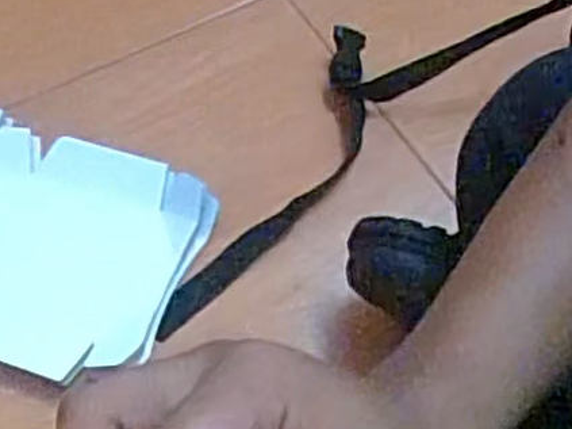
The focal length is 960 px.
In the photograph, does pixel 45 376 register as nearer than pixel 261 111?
Yes

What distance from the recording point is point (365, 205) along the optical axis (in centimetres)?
71.3

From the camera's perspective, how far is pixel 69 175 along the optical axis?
720mm

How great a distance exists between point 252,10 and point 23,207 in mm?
263

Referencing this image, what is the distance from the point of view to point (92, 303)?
66.5cm

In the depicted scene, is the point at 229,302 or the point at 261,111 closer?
the point at 229,302

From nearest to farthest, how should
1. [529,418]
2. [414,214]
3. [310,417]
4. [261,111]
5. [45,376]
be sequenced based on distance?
[310,417], [529,418], [45,376], [414,214], [261,111]

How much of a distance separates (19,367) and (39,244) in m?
0.096

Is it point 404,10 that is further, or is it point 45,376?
point 404,10

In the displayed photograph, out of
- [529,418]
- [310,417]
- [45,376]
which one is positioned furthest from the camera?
[45,376]

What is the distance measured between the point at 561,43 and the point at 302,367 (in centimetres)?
48.8

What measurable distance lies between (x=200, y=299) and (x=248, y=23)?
0.841 feet

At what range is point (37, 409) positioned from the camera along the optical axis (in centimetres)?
63.9

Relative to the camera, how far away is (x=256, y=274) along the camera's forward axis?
69.6cm

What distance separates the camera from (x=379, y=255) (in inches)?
23.26

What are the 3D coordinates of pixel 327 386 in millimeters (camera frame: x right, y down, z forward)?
(12, 52, 292)

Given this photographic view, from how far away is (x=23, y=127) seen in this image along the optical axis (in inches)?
29.10

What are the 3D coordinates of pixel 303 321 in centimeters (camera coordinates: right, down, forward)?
(1.2, 7.6, 69.2)

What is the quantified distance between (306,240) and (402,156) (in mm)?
97

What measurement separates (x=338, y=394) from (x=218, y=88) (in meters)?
0.514

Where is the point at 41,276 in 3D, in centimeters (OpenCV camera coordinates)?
(-17.5, 4.4, 67.9)

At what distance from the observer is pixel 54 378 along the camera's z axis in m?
0.632

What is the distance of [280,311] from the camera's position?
27.27 inches
